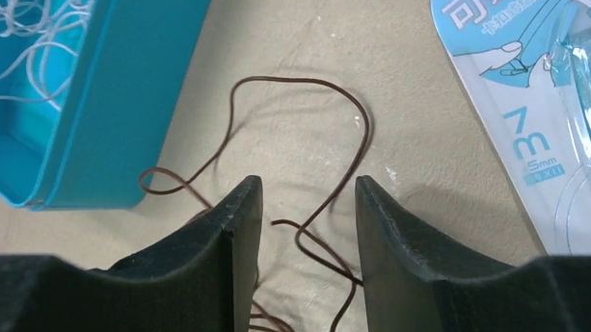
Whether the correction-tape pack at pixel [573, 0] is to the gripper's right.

Yes

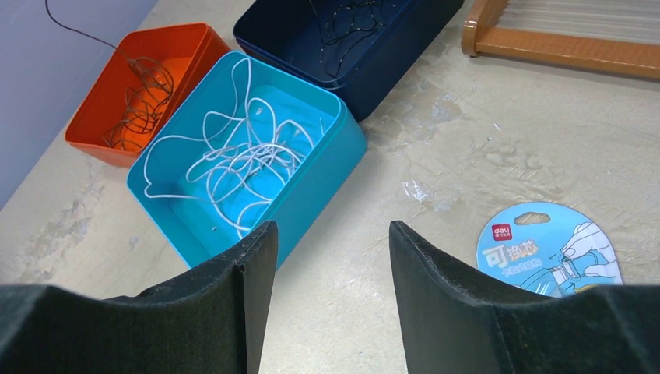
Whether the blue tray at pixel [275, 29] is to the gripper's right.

No

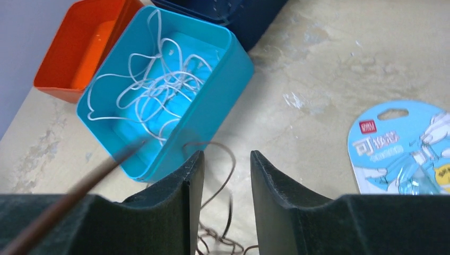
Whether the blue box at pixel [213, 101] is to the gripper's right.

No

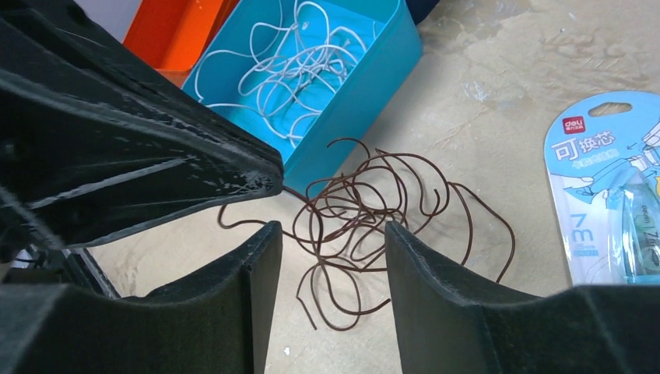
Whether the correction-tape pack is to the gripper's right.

Yes

